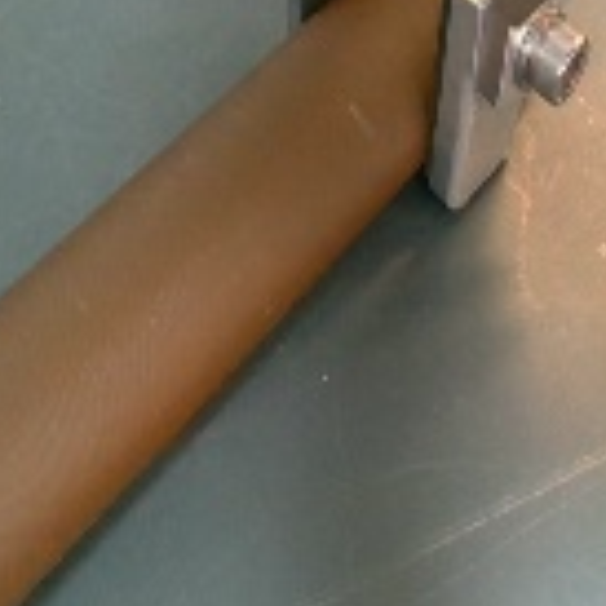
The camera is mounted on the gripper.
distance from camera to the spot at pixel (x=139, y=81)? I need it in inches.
Relative to the camera, the spot at pixel (x=139, y=81) sits at a depth of 6.4 in.
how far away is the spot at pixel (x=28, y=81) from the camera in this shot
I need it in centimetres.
The spot at pixel (x=28, y=81) sits 16.5 cm from the camera.
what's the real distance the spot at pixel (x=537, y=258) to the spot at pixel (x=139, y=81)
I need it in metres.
The distance separating the spot at pixel (x=537, y=258) and the spot at pixel (x=139, y=81) is roughly 0.095 m.
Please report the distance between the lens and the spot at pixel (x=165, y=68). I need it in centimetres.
In this image, the depth of the spot at pixel (x=165, y=68) is roughly 16.3 cm.
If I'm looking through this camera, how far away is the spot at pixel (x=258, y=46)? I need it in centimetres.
The depth of the spot at pixel (x=258, y=46) is 16.3 cm.
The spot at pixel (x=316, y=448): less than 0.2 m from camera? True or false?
True.
